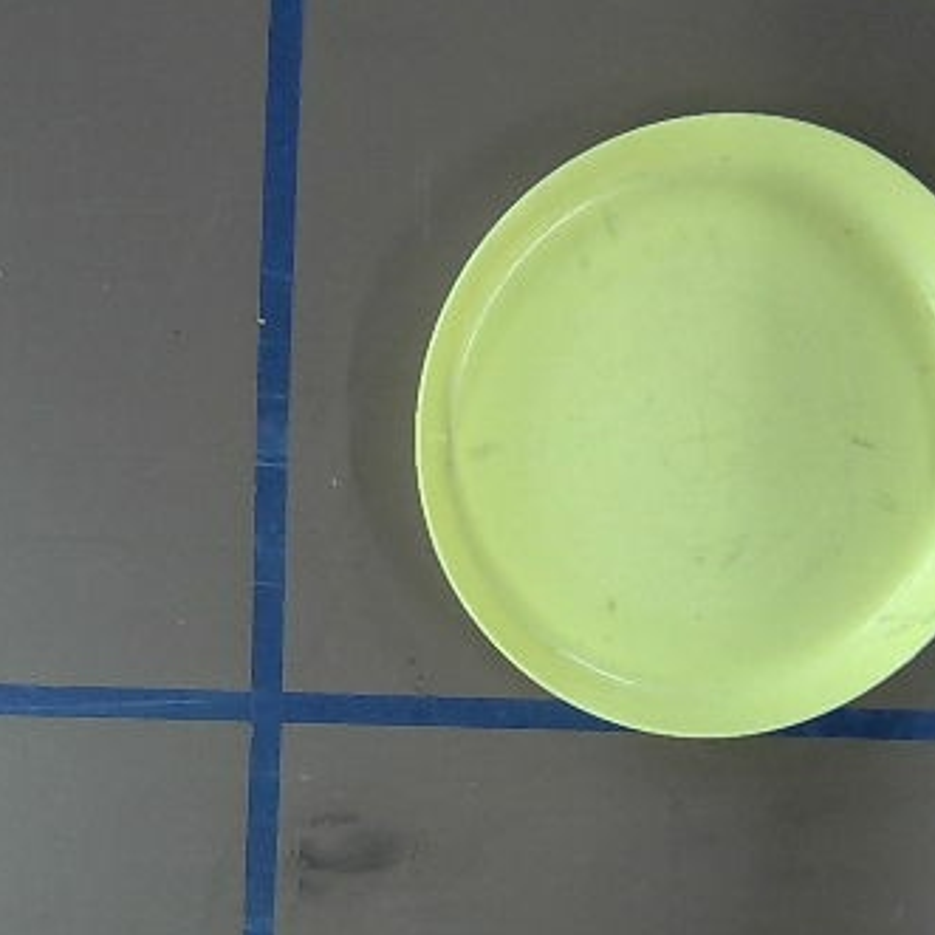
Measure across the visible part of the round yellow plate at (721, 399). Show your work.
True span ≈ 18.6 cm
Opposite edges: (696, 736), (741, 113)
Apparent span = √((741 − 696)² + (736 − 113)²) = 625 px
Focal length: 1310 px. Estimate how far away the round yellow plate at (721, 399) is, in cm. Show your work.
Depth = focal length × true span / apparent span = 1310 × 18.6 / 625 = 39.0 cm
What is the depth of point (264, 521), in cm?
40.8
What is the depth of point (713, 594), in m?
0.414
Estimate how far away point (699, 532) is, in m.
0.411
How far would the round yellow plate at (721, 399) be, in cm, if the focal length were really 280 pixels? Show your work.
Depth = focal length × true span / apparent span = 280 × 18.6 / 625 = 8.3 cm
